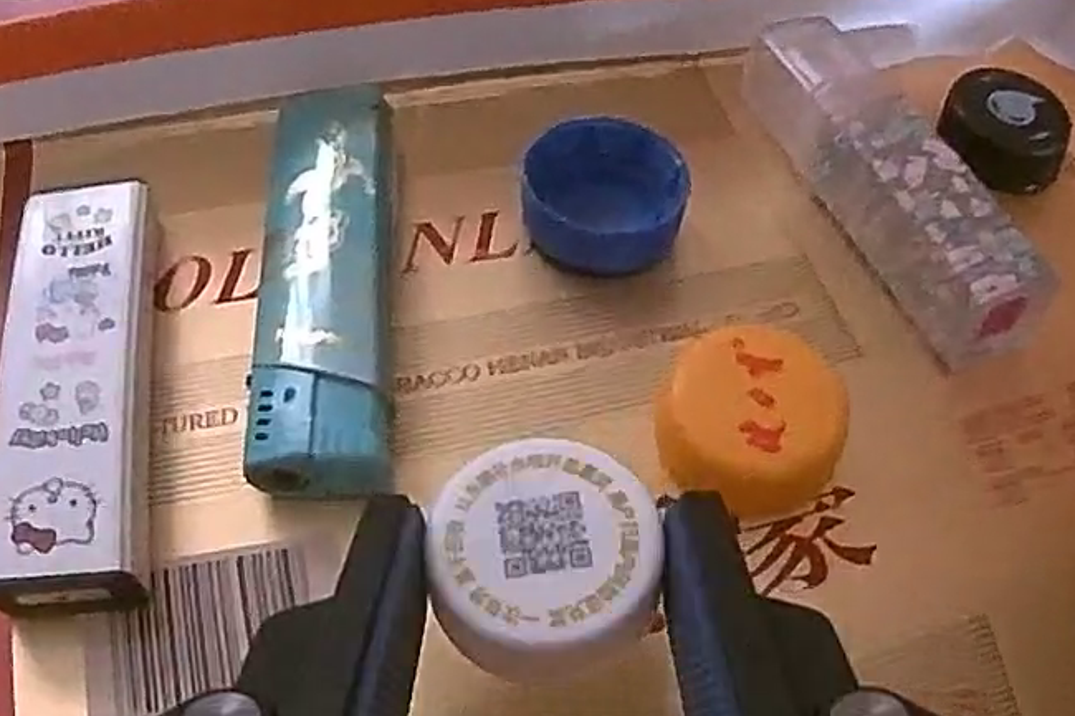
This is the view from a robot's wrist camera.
Between the blue cap seen at [607, 195] and the QR code, the object deeper in the scene is the blue cap.
The real width of the teal lighter is roughly 0.022m.
The z-distance from the camera to the Hello Kitty stick box is 0.144m.
Comparing the black cap seen at [1011, 128] and the yellow-orange cap seen at [751, 410], the more distant object is the black cap.
